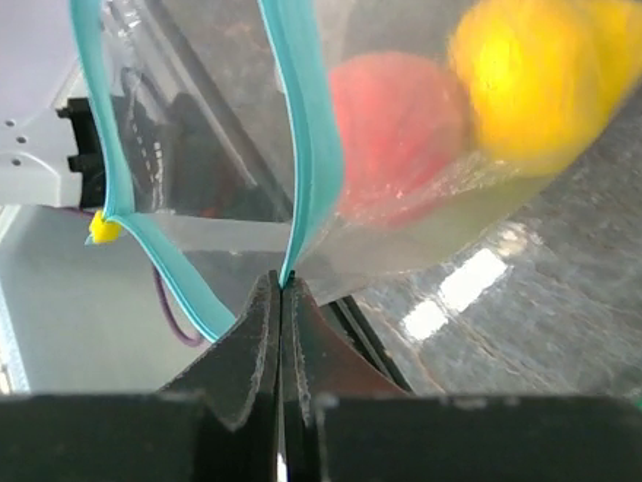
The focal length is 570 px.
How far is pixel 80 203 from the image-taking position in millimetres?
430

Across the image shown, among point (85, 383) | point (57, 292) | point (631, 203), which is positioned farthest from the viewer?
point (57, 292)

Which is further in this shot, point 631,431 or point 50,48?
point 50,48

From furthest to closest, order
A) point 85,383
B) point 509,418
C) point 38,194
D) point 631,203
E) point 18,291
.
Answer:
point 18,291 → point 85,383 → point 38,194 → point 631,203 → point 509,418

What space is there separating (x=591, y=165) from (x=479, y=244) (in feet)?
0.272

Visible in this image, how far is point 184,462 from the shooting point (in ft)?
0.109

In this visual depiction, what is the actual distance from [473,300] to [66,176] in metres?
0.298

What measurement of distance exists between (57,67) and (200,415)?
2.603 feet

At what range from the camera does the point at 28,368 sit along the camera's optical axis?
752 millimetres

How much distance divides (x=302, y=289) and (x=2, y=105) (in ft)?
2.433

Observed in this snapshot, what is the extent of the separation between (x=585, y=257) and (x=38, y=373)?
26.53 inches

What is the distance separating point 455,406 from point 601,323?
34.0 centimetres

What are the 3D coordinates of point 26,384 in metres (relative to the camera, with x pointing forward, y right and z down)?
(0.751, -0.394, 0.193)

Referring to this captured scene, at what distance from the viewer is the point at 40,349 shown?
735 millimetres

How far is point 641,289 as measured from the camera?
0.326 m

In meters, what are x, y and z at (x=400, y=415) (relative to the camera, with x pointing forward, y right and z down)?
(0.035, 0.005, 0.010)

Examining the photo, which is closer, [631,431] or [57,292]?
[631,431]

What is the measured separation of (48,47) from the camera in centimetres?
68.6

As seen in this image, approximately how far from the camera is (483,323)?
0.380 meters

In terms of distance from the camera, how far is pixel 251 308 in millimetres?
117

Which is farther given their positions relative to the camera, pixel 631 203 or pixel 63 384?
pixel 63 384

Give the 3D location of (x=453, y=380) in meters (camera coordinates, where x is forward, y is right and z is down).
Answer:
(0.391, 0.088, 0.092)

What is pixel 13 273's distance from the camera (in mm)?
798
